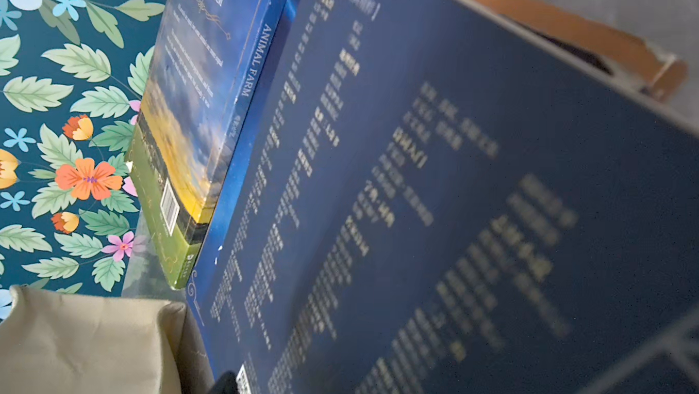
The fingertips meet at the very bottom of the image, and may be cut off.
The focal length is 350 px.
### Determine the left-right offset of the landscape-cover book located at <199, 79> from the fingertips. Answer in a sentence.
It's 8.1 cm left.

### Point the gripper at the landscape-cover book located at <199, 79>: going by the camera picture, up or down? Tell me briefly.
Up, in the camera frame.

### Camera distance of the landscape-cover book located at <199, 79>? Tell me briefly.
About 19.4 cm.

